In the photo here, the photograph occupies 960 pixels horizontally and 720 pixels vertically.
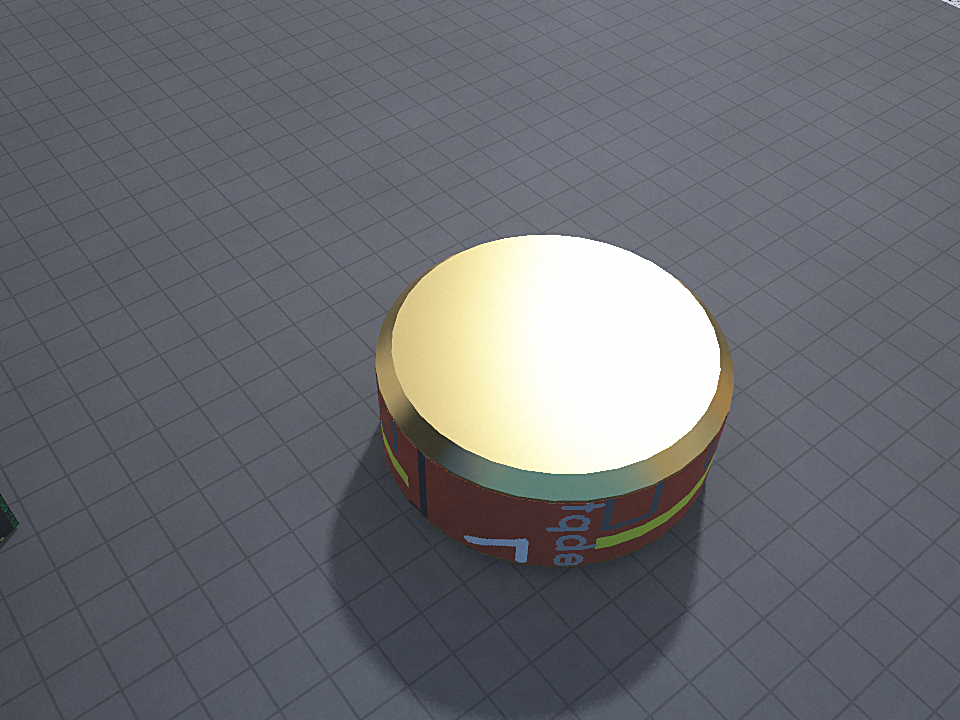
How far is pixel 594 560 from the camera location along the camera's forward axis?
0.214 m

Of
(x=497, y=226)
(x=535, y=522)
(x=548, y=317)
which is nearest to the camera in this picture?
(x=535, y=522)

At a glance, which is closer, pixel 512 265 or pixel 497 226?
pixel 512 265

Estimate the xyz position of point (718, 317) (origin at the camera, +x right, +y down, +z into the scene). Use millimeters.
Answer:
(71, -13, 276)

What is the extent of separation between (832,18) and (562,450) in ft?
0.968

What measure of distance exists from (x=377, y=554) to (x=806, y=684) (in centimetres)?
9.9

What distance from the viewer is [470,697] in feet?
0.648

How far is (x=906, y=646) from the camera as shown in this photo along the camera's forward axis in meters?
0.207

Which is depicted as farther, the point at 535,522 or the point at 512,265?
the point at 512,265

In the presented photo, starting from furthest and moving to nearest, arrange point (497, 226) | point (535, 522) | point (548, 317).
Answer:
point (497, 226) > point (548, 317) > point (535, 522)

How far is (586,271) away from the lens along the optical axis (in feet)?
0.777

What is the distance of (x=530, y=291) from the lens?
0.231 metres

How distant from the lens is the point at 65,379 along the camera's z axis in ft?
0.838

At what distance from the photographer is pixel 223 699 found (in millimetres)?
196

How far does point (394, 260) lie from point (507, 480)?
0.379ft

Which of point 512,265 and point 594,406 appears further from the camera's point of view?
point 512,265

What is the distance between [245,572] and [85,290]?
11.4cm

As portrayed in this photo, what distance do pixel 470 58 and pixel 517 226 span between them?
0.348ft

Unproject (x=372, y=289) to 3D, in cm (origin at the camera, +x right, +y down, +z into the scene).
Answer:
(-3.2, -2.1, 28.2)

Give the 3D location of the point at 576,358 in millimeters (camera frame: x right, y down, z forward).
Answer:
(22, 0, 216)

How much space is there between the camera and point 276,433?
0.244 m

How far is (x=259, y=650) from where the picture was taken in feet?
0.668

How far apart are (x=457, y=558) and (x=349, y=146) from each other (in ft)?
0.560
